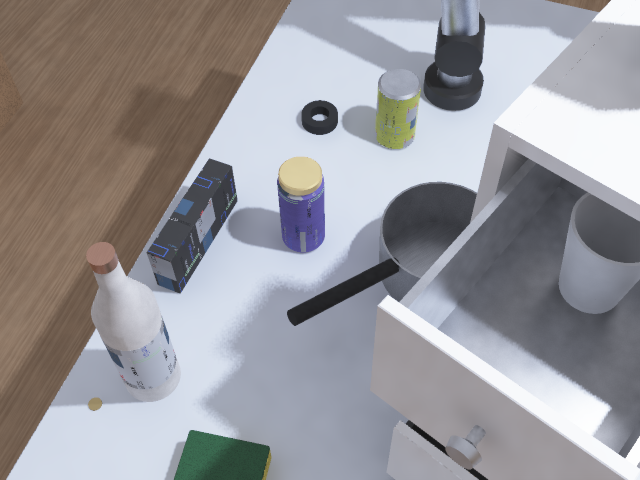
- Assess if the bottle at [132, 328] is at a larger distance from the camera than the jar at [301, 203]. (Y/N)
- N
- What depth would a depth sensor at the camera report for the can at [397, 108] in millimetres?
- Maybe 1245 millimeters.
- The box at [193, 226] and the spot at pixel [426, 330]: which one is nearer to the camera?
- The spot at pixel [426, 330] sits closer.
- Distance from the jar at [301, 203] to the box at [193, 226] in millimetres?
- I'd say 158 millimeters.
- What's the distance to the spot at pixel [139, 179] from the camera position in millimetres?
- Depth: 2200 millimeters.
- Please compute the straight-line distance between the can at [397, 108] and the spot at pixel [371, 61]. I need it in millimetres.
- Around 232 millimeters.
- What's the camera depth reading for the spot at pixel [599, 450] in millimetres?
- The depth is 524 millimeters.
